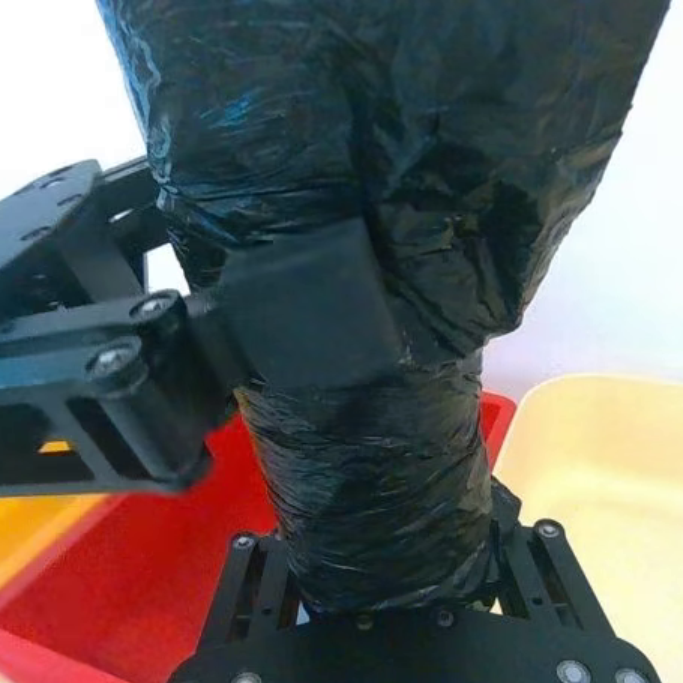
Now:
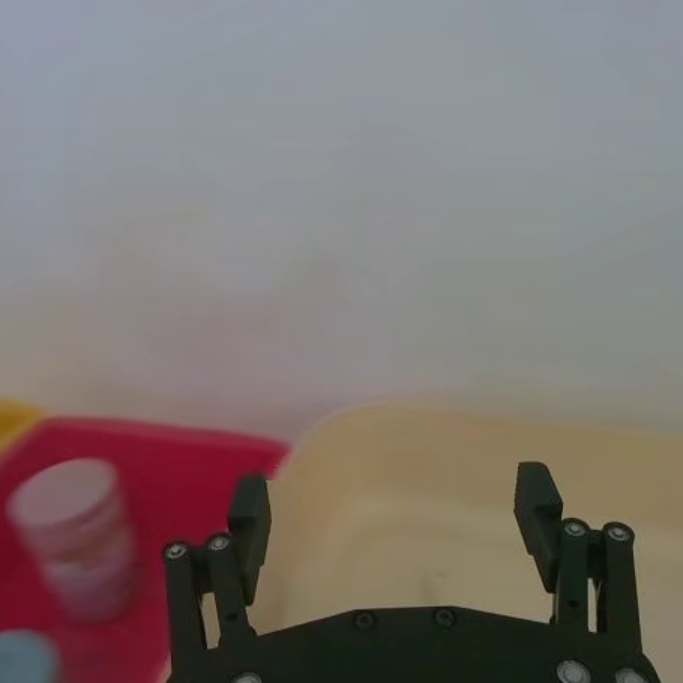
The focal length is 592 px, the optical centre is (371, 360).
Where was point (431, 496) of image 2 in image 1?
[637, 470]
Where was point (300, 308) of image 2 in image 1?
hidden
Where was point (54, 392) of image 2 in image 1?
hidden
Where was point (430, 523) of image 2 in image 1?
[635, 497]
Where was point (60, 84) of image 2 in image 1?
hidden
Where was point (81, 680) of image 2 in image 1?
hidden
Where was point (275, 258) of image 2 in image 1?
hidden
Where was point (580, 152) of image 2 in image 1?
out of view
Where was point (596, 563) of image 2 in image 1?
on the gripper
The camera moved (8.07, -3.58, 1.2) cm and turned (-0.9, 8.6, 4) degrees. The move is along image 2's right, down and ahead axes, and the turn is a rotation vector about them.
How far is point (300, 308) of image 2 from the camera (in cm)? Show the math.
Same point in image 1: hidden, so can't triangulate
Depth ≈ 39.3 cm
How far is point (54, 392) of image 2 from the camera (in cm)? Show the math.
Same point in image 1: hidden, so can't triangulate
Depth ≈ 48.3 cm
